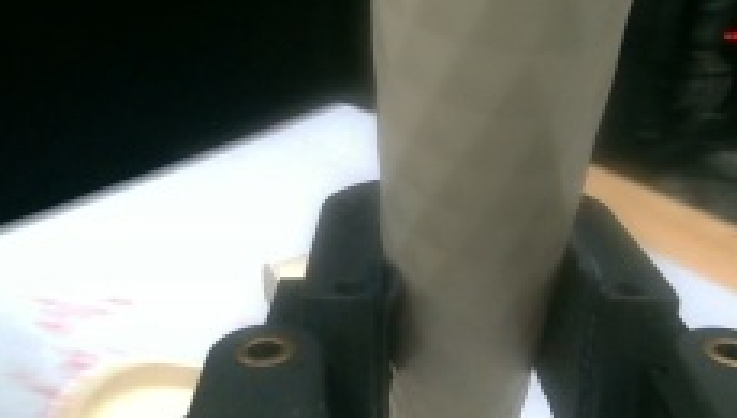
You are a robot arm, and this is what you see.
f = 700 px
<question>What distance separates point (98,336) from the camera? A rough figure will do.</question>
<answer>The picture puts point (98,336) at a depth of 393 millimetres.</answer>
<question>What distance separates point (439,406) from the camera? A rough figure will do.</question>
<answer>The picture puts point (439,406) at a depth of 96 millimetres.</answer>
<question>What distance separates point (391,242) from the camera? A rough figure will do.</question>
<answer>The picture puts point (391,242) at a depth of 84 millimetres.</answer>
<question>What distance separates point (271,159) from the camera? A rough figure will do.</question>
<answer>The picture puts point (271,159) at a depth of 560 millimetres.</answer>
<question>What distance separates point (719,236) from the camera? A rough figure will do.</question>
<answer>The picture puts point (719,236) at a depth of 481 millimetres.</answer>
